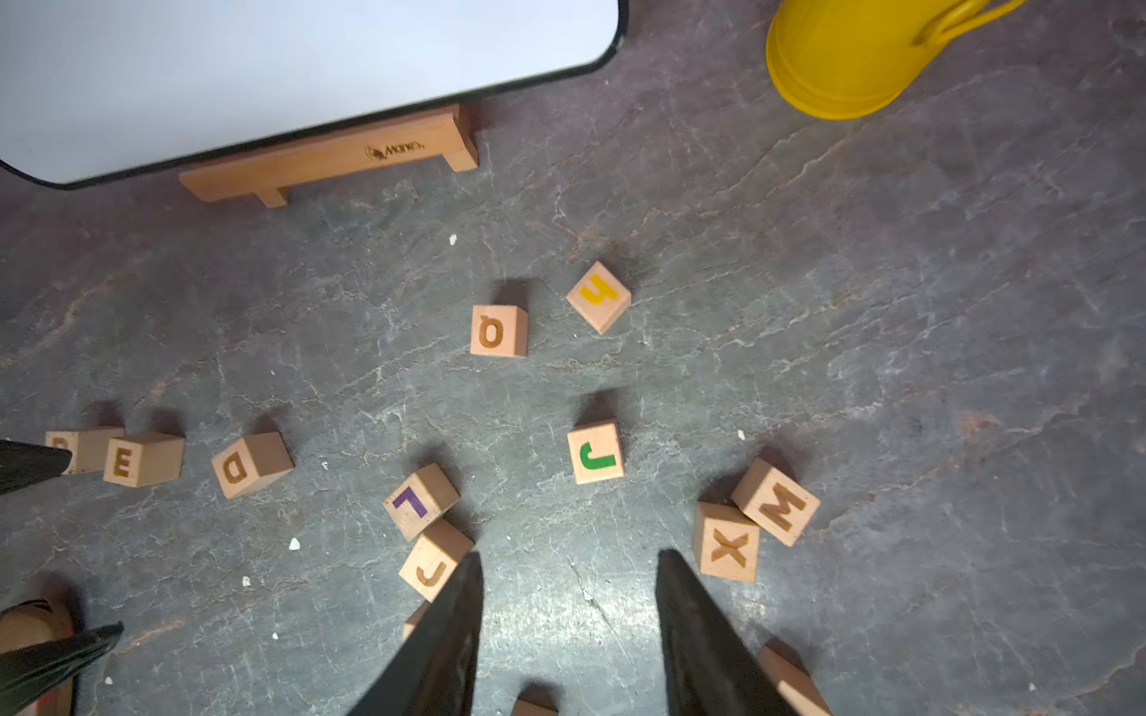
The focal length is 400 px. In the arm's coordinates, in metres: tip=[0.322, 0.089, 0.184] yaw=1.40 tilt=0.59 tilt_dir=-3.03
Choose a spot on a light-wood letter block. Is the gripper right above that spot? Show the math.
Light-wood letter block: at (773, 500)
Going straight down, the gripper lands at: (612, 468)
Gap right in the picture ≈ 0.089 m
Gap up in the picture ≈ -0.013 m
Picture right, in the arm's axes = (cos(yaw), sin(yaw)) = (cos(1.40), sin(1.40)) = (0.170, 0.985)
Picture up, in the arm's axes = (-sin(yaw), cos(yaw)) = (-0.985, 0.170)
Move = gap right × picture right + gap up × picture up = 0.089 × (0.170, 0.985) + (-0.013) × (-0.985, 0.170) = (0.028, 0.085) m
Target = tip + move = (0.322, 0.089) + (0.028, 0.085) = (0.350, 0.174) m
Length of the move = √(0.028² + 0.085²) = 0.089 m
Lined up (within 0.02 m)? 0.089 ≥ 0.02, so no
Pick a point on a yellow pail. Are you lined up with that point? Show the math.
Yellow pail: at (849, 51)
Going straight down, the gripper lands at: (612, 468)
Gap right in the picture ≈ 0.126 m
Gap up in the picture ≈ 0.210 m
Picture right, in the arm's axes = (cos(yaw), sin(yaw)) = (cos(1.40), sin(1.40)) = (0.170, 0.985)
Picture up, in the arm's axes = (-sin(yaw), cos(yaw)) = (-0.985, 0.170)
Move = gap right × picture right + gap up × picture up = 0.126 × (0.170, 0.985) + 0.210 × (-0.985, 0.170) = (-0.185, 0.160) m
Target = tip + move = (0.322, 0.089) + (-0.185, 0.160) = (0.137, 0.249) m
Length of the move = √((-0.185)² + 0.160²) = 0.245 m
Lined up (within 0.02 m)? 0.245 ≥ 0.02, so no
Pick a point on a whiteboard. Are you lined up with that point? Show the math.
Whiteboard: at (137, 85)
Going straight down, the gripper lands at: (612, 468)
Gap right in the picture ≈ -0.267 m
Gap up in the picture ≈ 0.203 m
Picture right, in the arm's axes = (cos(yaw), sin(yaw)) = (cos(1.40), sin(1.40)) = (0.170, 0.985)
Picture up, in the arm's axes = (-sin(yaw), cos(yaw)) = (-0.985, 0.170)
Move = gap right × picture right + gap up × picture up = -0.267 × (0.170, 0.985) + 0.203 × (-0.985, 0.170) = (-0.245, -0.228) m
Target = tip + move = (0.322, 0.089) + (-0.245, -0.228) = (0.077, -0.139) m
Length of the move = √((-0.245)² + (-0.228)²) = 0.335 m
Lined up (within 0.02 m)? 0.335 ≥ 0.02, so no
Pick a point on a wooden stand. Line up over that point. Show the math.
Wooden stand: at (424, 135)
Going straight down, the gripper lands at: (612, 468)
Gap right in the picture ≈ -0.110 m
Gap up in the picture ≈ 0.183 m
Picture right, in the arm's axes = (cos(yaw), sin(yaw)) = (cos(1.40), sin(1.40)) = (0.170, 0.985)
Picture up, in the arm's axes = (-sin(yaw), cos(yaw)) = (-0.985, 0.170)
Move = gap right × picture right + gap up × picture up = -0.110 × (0.170, 0.985) + 0.183 × (-0.985, 0.170) = (-0.199, -0.077) m
Target = tip + move = (0.322, 0.089) + (-0.199, -0.077) = (0.123, 0.012) m
Length of the move = √((-0.199)² + (-0.077)²) = 0.213 m
Lined up before the move (within 0.02 m)? 0.213 ≥ 0.02, so no
